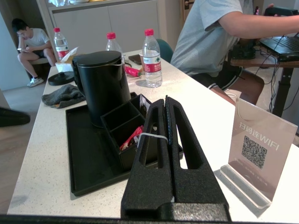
In terms of depth, which comes first from the camera: the point at x=12, y=185 or the point at x=295, y=157? Return JSON. Answer: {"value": "point at x=295, y=157"}
depth from camera for the black compartment organiser at x=126, y=124
(Unit: cm) Return JSON. Answer: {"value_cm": 45.2}
What distance separates the point at x=12, y=185 from the black compartment organiser at x=126, y=124 (cm)? Return JSON. Answer: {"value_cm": 155.1}
Check whether the point at x=44, y=155 lies at a greater depth than the point at x=197, y=28. Return JSON. Answer: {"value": false}
What's the length of the vector from the point at x=9, y=180 to the point at x=13, y=169 (cm)? Return JSON. Answer: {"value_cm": 12.9}
How far is the point at x=197, y=28 away from the point at x=44, y=155 (cm)? Return JSON. Answer: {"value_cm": 98.0}
What is the Euclidean distance between the point at x=295, y=157 and the point at x=235, y=182 (cm)? Return JSON. Answer: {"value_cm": 14.7}
which is deeper the point at x=9, y=180 or the point at x=235, y=182
Return JSON. Answer: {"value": "point at x=9, y=180"}
